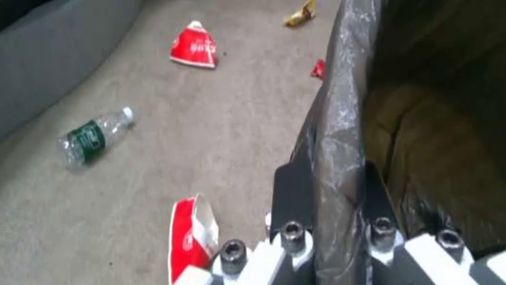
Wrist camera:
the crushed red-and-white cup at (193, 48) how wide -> The crushed red-and-white cup at (193, 48): about 143 mm.
